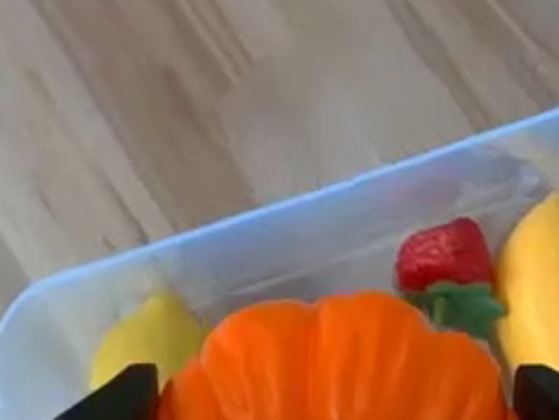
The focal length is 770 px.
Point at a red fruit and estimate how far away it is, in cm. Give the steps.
Location: (444, 253)
Edges: (397, 259), (486, 250)
Span in pixels = √((486 - 397)² + (259 - 250)²) = 89 px
Real span ≈ 2.9 cm
Distance from the camera = focal length × real span / span in pixels = 770 × 2.9 / 89 = 25.1 cm
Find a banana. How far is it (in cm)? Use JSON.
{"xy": [557, 333], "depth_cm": 23.2}
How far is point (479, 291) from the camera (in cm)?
23.9
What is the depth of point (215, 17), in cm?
28.2
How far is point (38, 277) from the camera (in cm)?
28.1
